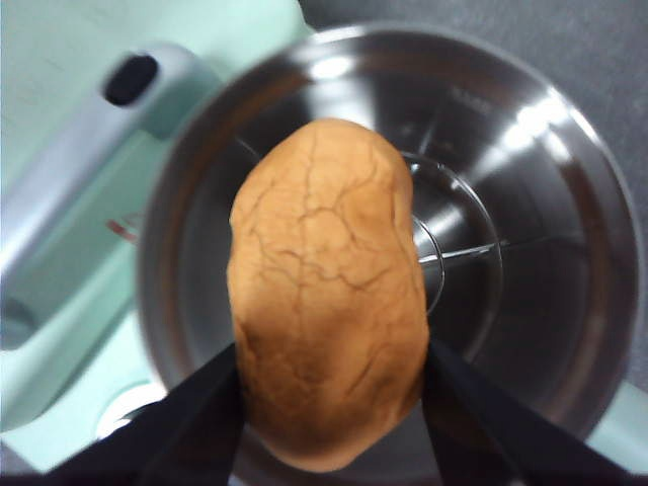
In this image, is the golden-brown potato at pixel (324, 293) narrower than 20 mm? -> No.
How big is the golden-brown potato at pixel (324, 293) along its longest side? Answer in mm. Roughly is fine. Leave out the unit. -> 82
